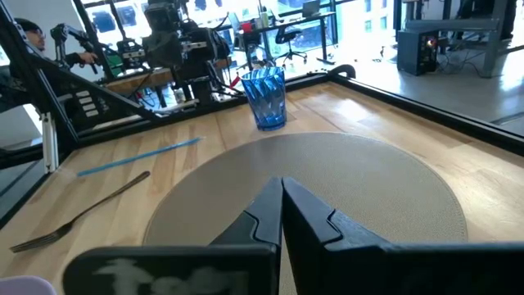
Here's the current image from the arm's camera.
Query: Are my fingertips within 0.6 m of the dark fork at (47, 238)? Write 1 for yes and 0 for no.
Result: 1
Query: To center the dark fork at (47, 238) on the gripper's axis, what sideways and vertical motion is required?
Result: left 0.307 m, down 0.195 m
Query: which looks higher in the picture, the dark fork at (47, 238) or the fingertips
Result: the fingertips
